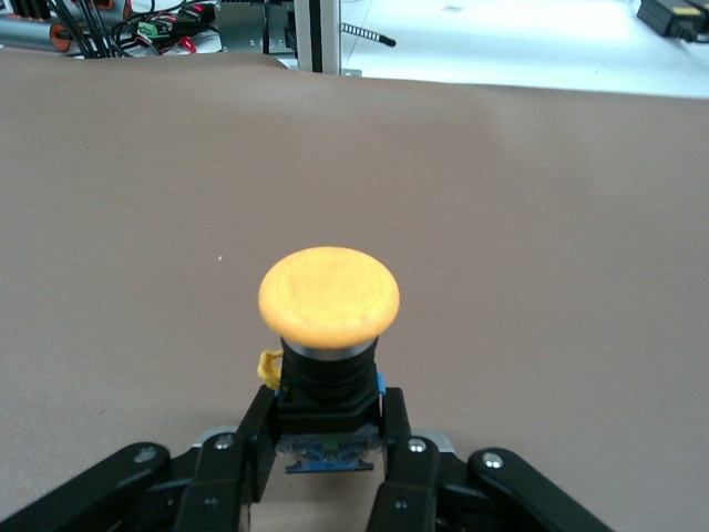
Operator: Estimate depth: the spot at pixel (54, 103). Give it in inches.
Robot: 16.3in
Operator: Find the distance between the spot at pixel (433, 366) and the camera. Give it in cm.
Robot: 21.6cm
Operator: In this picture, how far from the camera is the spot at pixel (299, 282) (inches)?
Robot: 4.8in
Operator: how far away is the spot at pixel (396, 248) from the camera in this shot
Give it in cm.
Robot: 27.8cm
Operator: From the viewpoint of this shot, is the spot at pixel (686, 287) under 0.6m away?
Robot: yes
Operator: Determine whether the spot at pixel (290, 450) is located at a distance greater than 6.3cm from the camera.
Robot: yes
